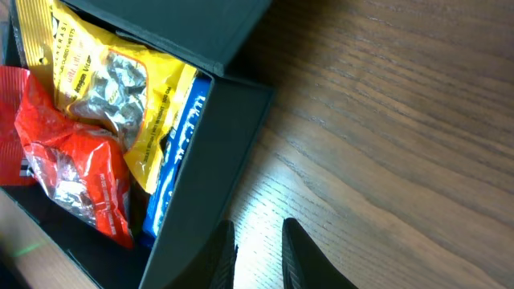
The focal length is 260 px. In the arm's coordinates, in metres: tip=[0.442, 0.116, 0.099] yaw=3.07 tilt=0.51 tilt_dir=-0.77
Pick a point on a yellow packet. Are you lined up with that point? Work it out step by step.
Yellow packet: pixel (122, 83)
Going straight down, the gripper lands at: (313, 175)
Offset right in the image: about -0.132 m
Offset up in the image: about 0.069 m
Image right, in the arm's axes = (cos(yaw), sin(yaw)) = (cos(3.07), sin(3.07)) = (-0.997, 0.072)
Image up, in the arm's axes = (-sin(yaw), cos(yaw)) = (-0.072, -0.997)
Move = offset right * image right + offset up * image up = -0.132 * (-0.997, 0.072) + 0.069 * (-0.072, -0.997) = (0.127, -0.078) m
Goal = tip + move = (0.442, 0.116) + (0.127, -0.078) = (0.569, 0.038) m
Length of the move = sqrt(0.127^2 + (-0.078)^2) = 0.149 m
Lined up (within 0.02 m)? 0.149 >= 0.02, so no
